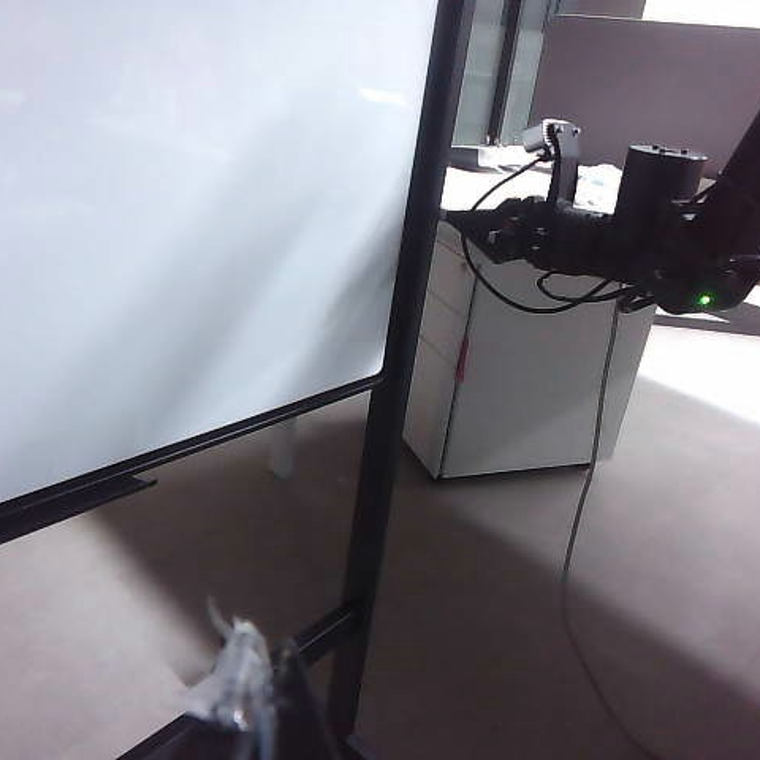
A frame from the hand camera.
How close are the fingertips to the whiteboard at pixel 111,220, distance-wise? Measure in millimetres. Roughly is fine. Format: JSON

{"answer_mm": 434}

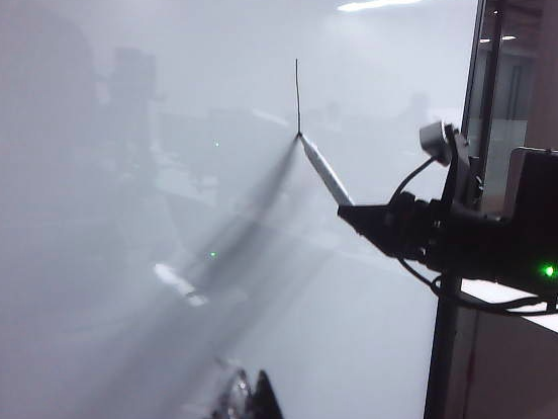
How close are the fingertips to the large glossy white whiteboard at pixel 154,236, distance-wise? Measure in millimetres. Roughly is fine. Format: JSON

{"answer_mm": 353}

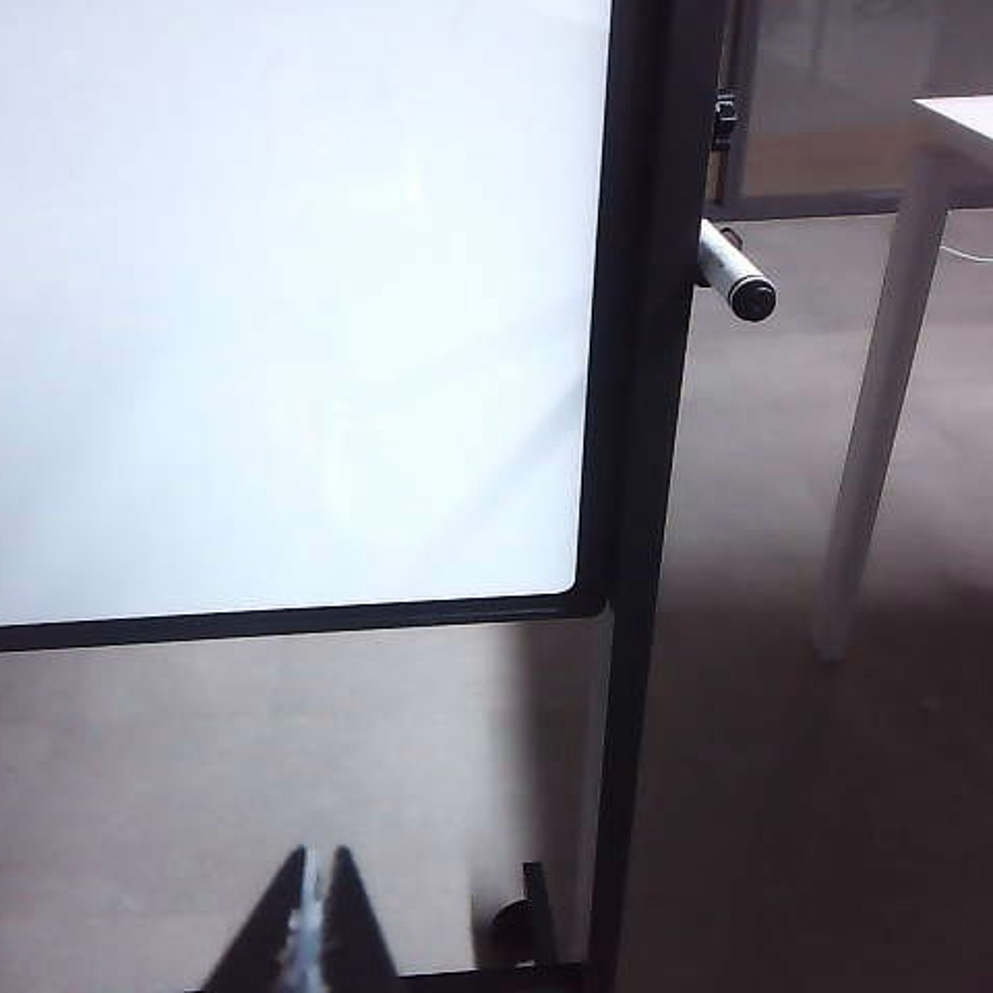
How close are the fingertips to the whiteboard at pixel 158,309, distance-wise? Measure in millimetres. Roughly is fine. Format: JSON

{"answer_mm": 326}

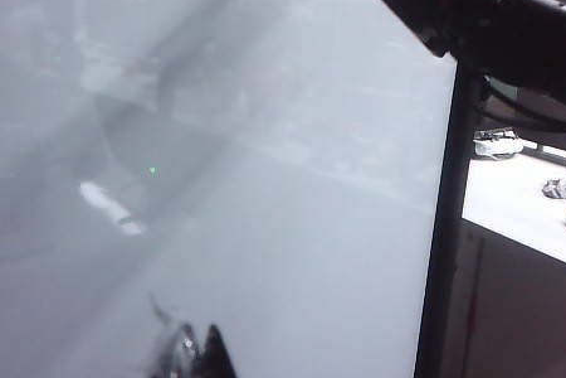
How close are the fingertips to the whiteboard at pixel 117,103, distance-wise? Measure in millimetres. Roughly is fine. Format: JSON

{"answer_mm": 357}

